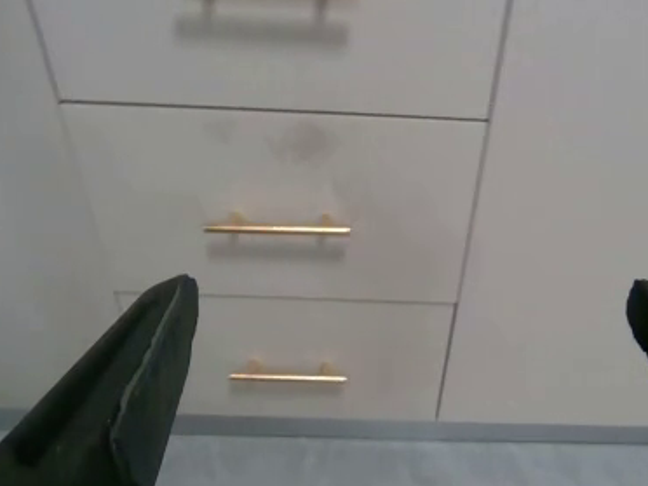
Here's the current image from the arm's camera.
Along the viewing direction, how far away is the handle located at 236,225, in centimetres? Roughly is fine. 63 centimetres.
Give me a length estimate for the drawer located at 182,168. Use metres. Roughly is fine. 0.40 metres.
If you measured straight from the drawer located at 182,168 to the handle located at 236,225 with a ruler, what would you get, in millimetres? 82 millimetres.
